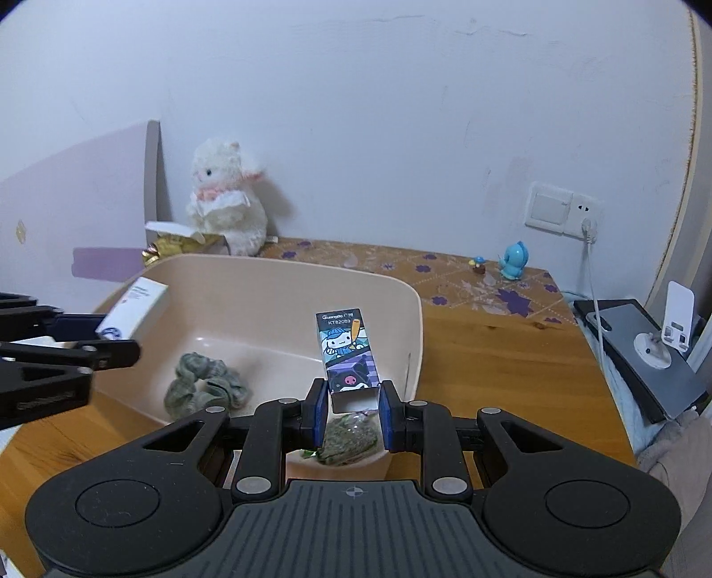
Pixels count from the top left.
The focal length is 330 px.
What is the distance between the camera and pixel (433, 174)? Answer in metres. -> 0.557 metres
is pixel (538, 158) behind pixel (497, 359) depth-wise
Reply YES or NO. -> YES
If you measured straight from pixel (433, 174) to pixel (598, 94) with a ruler, what would you get? Answer in metres. -> 0.383 metres
how far away is pixel (195, 214) from the camera in this shot
Answer in metres. -> 0.542 metres
Depth to pixel (598, 94), please. Answer in metres. -> 0.387 metres
Say the depth of pixel (455, 74). Answer in metres. -> 0.443 metres
Say whether pixel (304, 202) is located less than 1.3 metres from the camera that shot this. Reply YES or NO. -> YES
What is the Euclidean distance between pixel (304, 202) and pixel (195, 214)? Answer in metres. -> 0.216 metres
